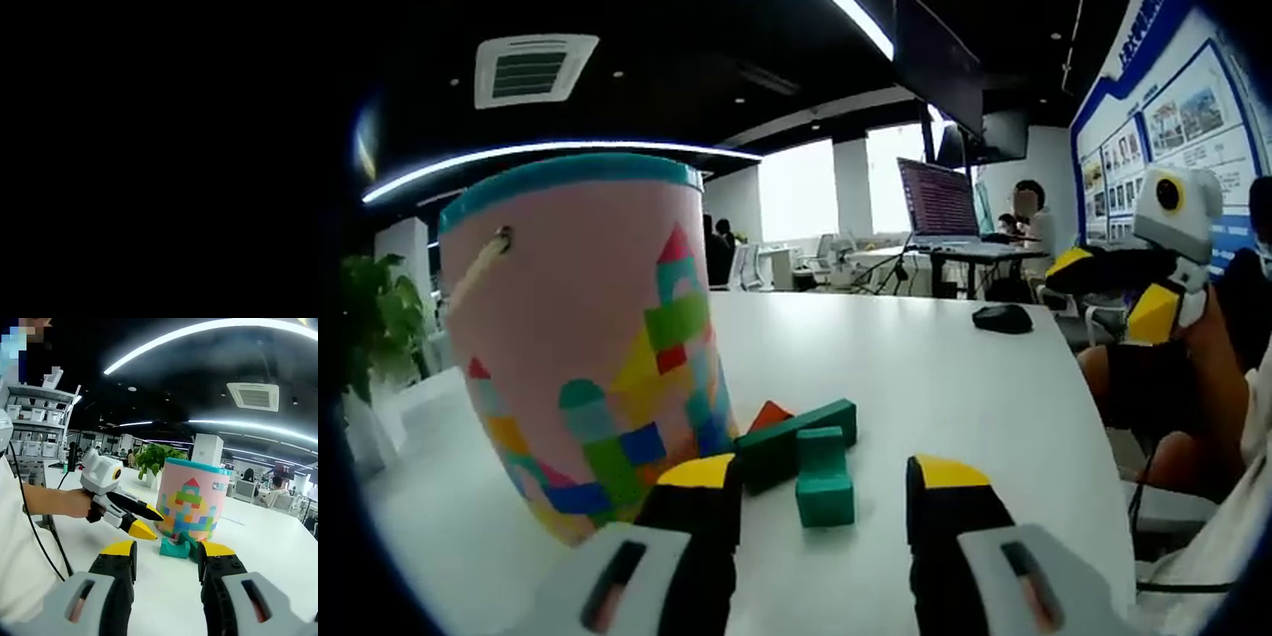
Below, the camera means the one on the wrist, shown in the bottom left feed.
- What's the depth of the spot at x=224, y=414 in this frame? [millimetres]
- roughly 3284 mm
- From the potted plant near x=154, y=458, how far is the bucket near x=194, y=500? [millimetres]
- roughly 526 mm
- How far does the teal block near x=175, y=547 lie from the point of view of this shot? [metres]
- roughly 0.269 m
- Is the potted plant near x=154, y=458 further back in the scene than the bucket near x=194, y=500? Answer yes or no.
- yes
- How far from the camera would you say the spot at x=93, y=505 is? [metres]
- roughly 0.239 m
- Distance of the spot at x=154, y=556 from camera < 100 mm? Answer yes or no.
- no
